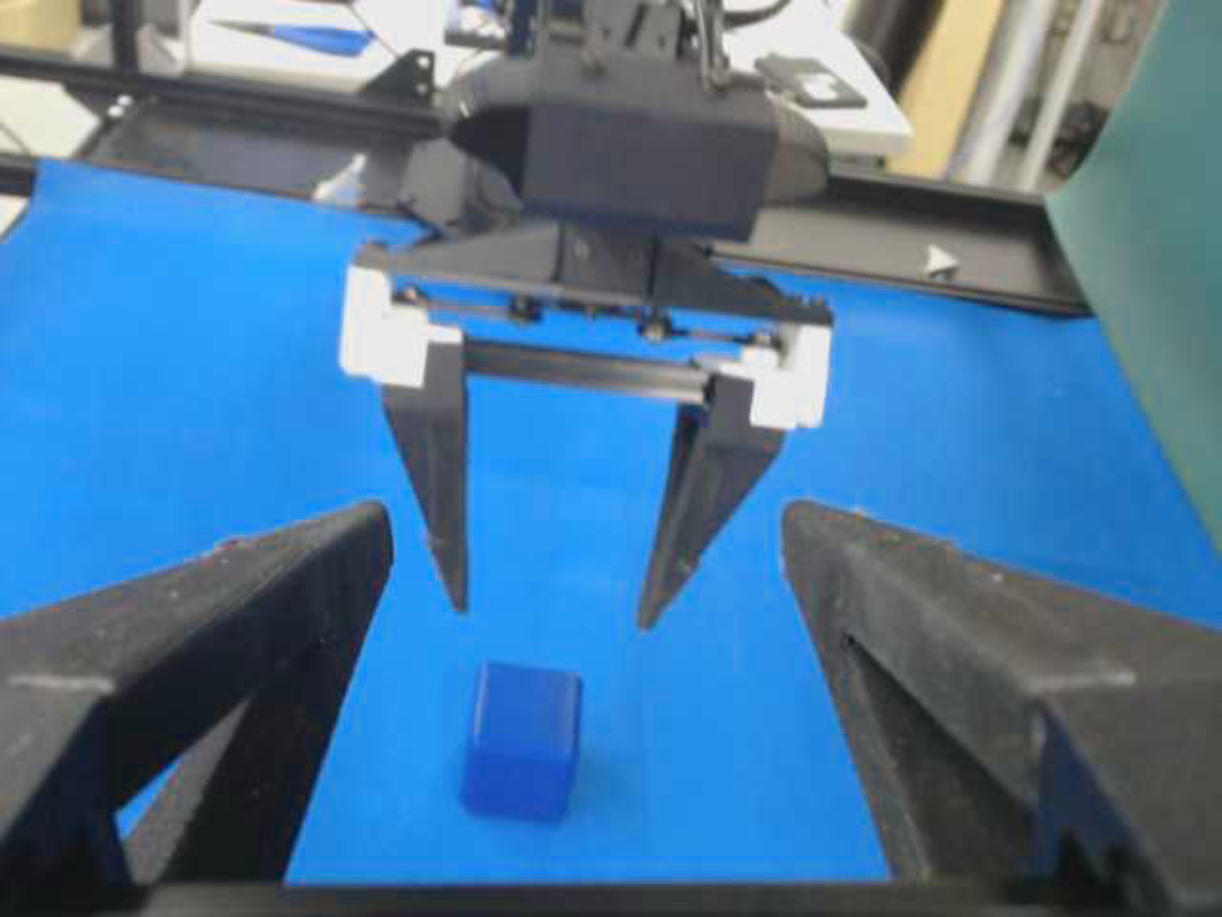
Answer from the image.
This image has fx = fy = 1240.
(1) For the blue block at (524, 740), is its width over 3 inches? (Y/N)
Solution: N.
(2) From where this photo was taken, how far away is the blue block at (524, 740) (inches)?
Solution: About 17 inches.
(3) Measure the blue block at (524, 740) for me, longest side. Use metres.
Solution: I make the blue block at (524, 740) about 0.06 metres.
